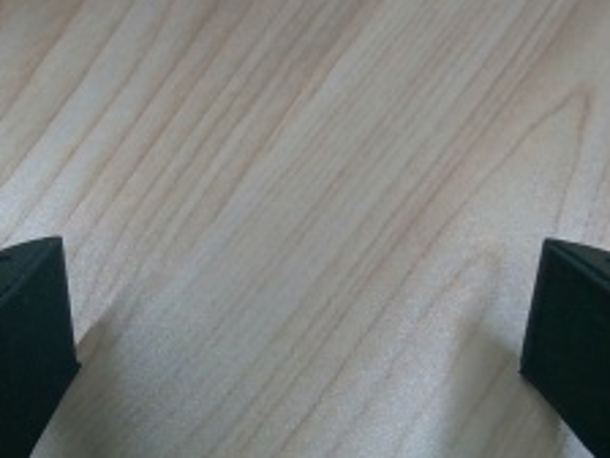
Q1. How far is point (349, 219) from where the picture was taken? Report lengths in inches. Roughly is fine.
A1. 5 in

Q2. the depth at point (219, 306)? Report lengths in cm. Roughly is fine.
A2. 11 cm

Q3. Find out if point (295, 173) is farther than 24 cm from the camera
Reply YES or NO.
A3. NO

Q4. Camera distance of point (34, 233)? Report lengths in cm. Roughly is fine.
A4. 11 cm

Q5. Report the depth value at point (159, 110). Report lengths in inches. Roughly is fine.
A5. 5 in

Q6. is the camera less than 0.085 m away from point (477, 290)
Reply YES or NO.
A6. NO

